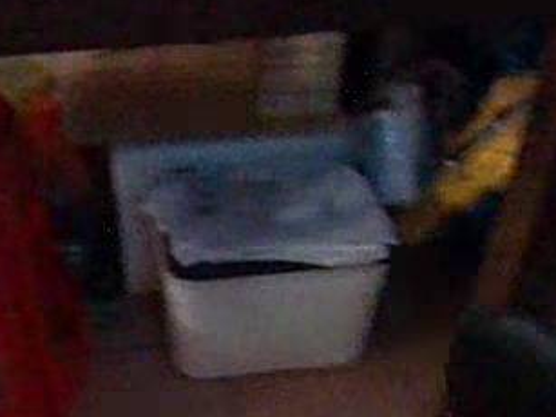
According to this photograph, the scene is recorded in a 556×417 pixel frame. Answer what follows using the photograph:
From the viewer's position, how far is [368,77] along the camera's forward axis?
4.033ft

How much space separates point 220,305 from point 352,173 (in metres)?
0.277

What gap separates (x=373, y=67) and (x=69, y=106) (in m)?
0.491

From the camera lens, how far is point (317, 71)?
116.0 centimetres

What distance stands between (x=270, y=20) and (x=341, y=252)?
0.471 meters

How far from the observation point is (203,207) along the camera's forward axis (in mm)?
1042

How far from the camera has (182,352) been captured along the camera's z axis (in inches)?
42.73

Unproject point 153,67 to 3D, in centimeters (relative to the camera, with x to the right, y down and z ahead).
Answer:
(-18.3, -20.5, 108.1)

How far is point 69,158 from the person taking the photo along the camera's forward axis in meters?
1.126

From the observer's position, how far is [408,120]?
111.1 centimetres

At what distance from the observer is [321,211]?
103.6 cm

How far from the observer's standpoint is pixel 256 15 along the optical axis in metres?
0.574

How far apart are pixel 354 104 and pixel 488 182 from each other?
0.257 m

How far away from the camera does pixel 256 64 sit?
3.701 ft

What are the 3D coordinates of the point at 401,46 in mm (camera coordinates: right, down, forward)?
(192, -255, 1233)

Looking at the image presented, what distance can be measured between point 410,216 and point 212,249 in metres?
0.358

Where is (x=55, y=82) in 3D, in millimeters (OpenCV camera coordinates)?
(-326, -186, 1063)

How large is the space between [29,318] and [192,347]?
303 millimetres
